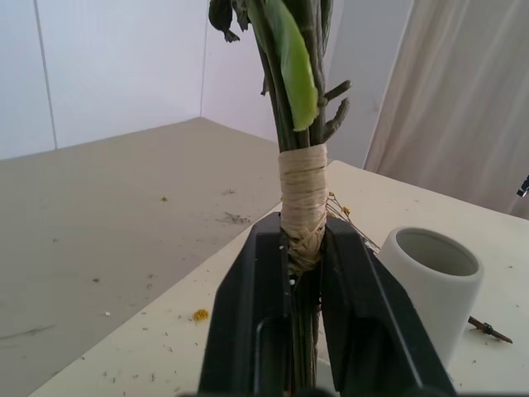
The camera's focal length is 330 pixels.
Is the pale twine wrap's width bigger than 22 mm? No
